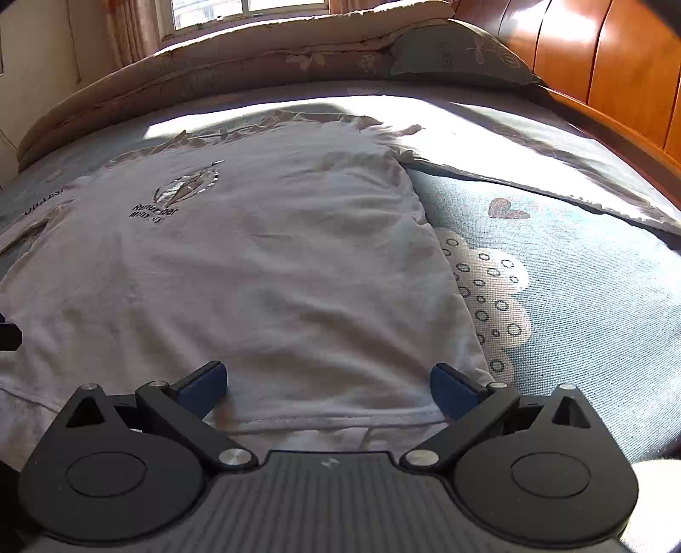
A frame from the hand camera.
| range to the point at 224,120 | 52 centimeters |
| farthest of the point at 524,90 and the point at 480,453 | the point at 524,90 |
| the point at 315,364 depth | 15 centimeters |
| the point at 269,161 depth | 33 centimeters |
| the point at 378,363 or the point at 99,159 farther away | the point at 99,159 |
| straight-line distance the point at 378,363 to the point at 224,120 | 56 centimeters |
